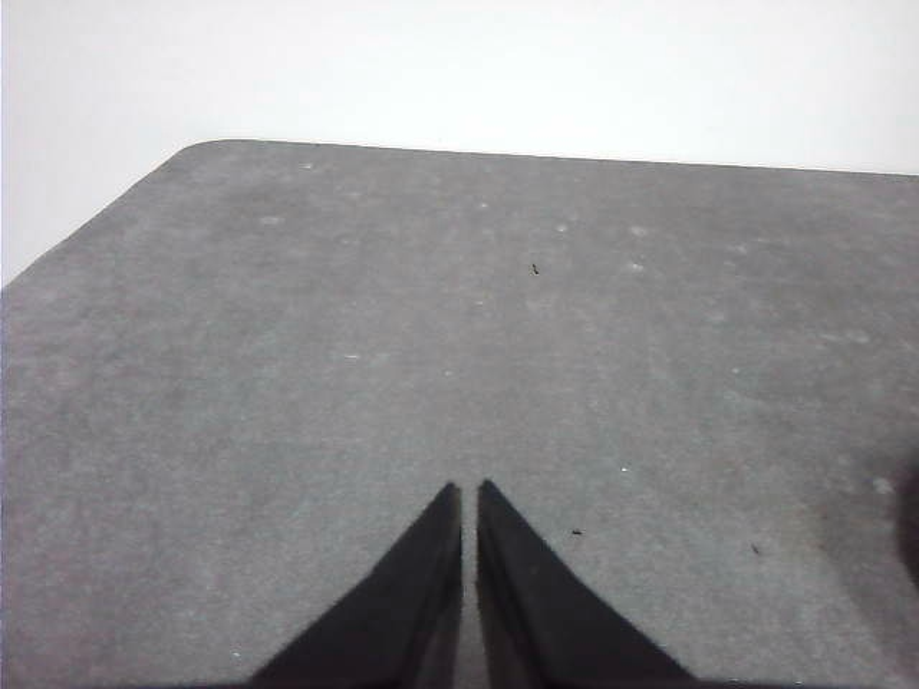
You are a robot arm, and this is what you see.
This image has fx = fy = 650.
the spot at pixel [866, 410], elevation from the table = 0.0 cm
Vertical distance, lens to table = 21.0 cm
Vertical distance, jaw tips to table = 11.8 cm
